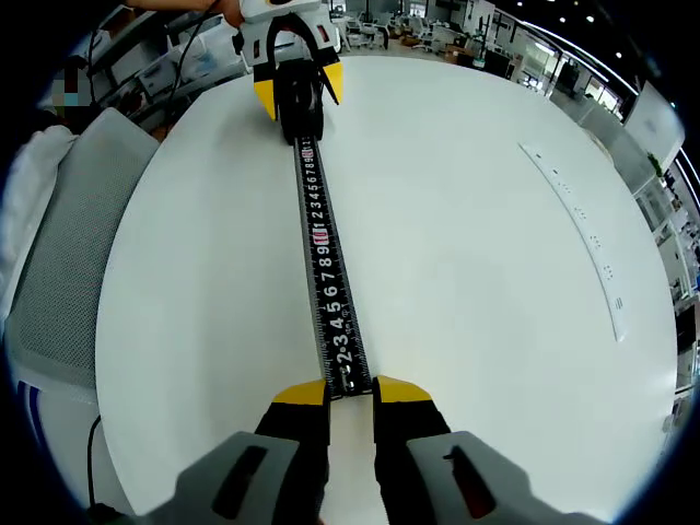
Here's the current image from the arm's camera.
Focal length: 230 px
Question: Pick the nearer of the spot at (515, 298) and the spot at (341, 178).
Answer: the spot at (515, 298)

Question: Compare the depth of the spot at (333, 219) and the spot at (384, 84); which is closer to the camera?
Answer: the spot at (333, 219)

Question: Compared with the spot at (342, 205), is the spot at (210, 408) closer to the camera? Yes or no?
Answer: yes

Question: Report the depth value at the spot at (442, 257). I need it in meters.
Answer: 0.161 meters

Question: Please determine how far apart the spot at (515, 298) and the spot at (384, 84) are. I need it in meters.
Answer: 0.378 meters

